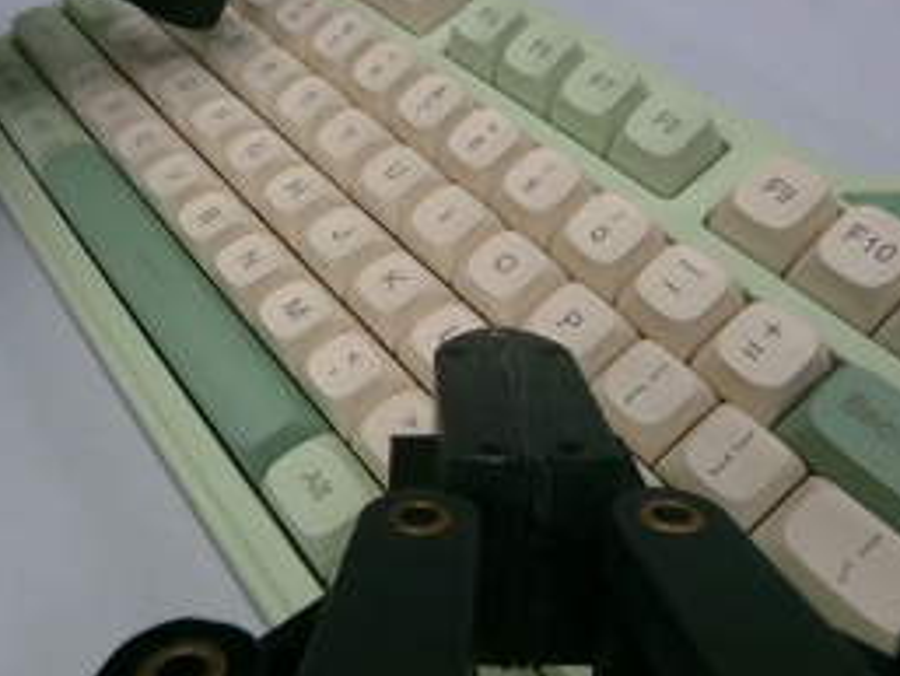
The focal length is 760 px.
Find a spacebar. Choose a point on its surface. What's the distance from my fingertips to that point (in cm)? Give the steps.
Where the fingertips would meet: at (489, 387), depth ≈ 11.2 cm
Spacebar: at (253, 404), depth ≈ 15.0 cm
Ahead = object depth - fingertip depth = 15.0 - 11.2 = 3.8 cm
Right of the fingertips ≈ -4.3 cm
Down from the fingertips ≈ 0.6 cm
Total distance = √(ahead² + right² + down²) = √(3.8² + (-4.3)² + 0.6²) = 5.8 cm
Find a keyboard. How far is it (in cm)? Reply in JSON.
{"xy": [344, 176], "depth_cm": 18.1}
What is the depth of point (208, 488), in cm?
14.9
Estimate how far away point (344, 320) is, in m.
0.157
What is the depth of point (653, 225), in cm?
14.8
